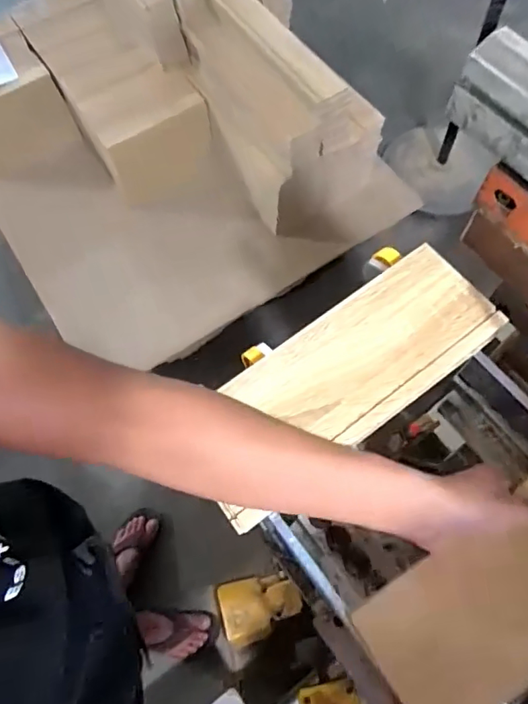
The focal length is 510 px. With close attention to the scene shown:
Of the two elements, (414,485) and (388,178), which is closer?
(414,485)

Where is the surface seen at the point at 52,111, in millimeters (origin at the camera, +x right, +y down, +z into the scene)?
(-666, -759, 1621)

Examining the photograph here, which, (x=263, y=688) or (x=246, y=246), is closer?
(x=263, y=688)

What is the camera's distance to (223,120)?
5.359 feet

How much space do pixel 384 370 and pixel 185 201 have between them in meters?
1.272

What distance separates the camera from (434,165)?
1756 millimetres

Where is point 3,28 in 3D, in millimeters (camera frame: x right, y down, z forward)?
(-763, -946, 1504)

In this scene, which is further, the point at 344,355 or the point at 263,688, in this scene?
the point at 263,688

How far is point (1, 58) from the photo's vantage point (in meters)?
1.466

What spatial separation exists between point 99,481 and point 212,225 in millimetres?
836

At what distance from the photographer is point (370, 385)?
47.7 centimetres

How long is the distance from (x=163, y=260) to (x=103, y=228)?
21.8 centimetres

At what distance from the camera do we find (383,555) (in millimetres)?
570

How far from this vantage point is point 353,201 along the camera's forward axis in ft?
5.780

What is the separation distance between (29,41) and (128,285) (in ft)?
2.482

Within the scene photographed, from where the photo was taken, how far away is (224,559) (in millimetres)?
1453

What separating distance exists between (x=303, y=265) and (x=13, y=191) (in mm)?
980

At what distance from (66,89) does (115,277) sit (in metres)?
0.573

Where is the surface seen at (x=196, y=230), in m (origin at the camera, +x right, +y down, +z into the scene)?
(-0.214, -0.386, 1.630)

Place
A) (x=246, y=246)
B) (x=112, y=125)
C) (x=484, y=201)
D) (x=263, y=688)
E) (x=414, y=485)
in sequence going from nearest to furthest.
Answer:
1. (x=414, y=485)
2. (x=484, y=201)
3. (x=263, y=688)
4. (x=112, y=125)
5. (x=246, y=246)

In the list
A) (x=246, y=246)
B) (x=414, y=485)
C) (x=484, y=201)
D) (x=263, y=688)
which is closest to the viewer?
(x=414, y=485)

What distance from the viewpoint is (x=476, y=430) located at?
657mm

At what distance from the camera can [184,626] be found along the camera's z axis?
129.0 cm
